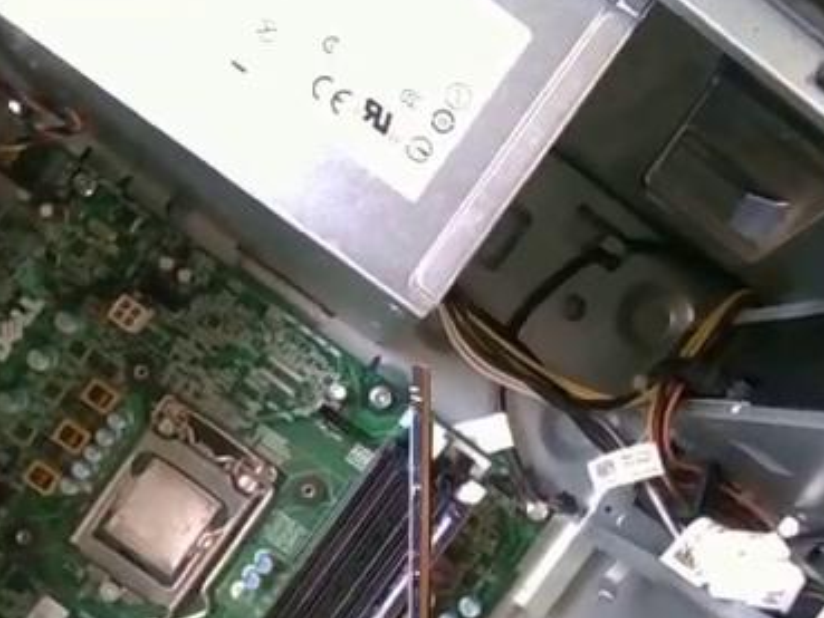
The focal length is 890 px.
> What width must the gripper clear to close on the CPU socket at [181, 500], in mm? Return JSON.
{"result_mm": 49}
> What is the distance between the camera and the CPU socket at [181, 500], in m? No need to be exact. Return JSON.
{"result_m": 0.32}
